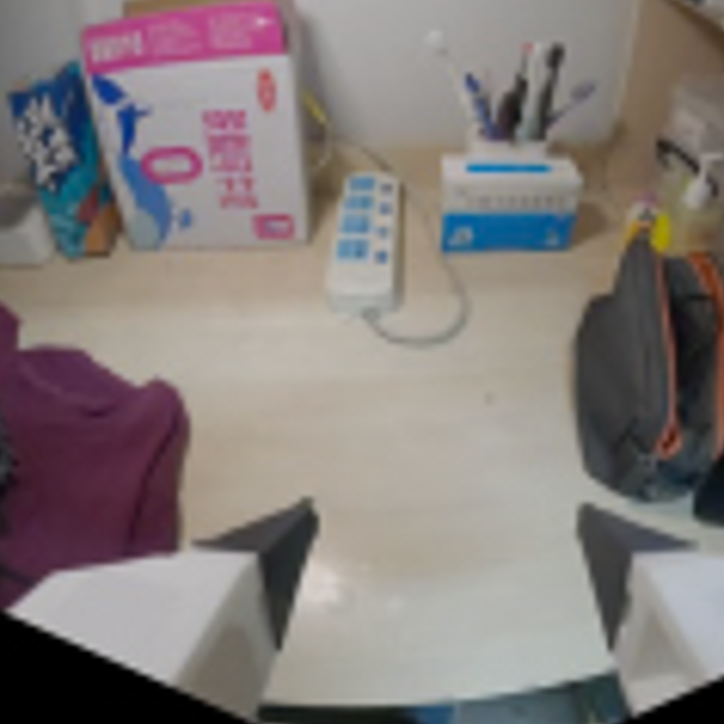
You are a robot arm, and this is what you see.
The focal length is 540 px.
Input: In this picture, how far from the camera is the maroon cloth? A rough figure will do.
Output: The maroon cloth sits about 427 millimetres away.
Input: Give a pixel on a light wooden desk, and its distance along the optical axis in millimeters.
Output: <395, 408>, 457 millimetres
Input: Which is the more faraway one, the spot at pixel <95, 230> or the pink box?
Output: The spot at pixel <95, 230> lies farther out.
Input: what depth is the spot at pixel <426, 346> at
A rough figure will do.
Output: Depth: 500 millimetres.
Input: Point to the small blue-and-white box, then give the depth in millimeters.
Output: <512, 199>, 519 millimetres
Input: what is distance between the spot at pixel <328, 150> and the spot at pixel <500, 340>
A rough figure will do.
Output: Somewhere around 354 millimetres.
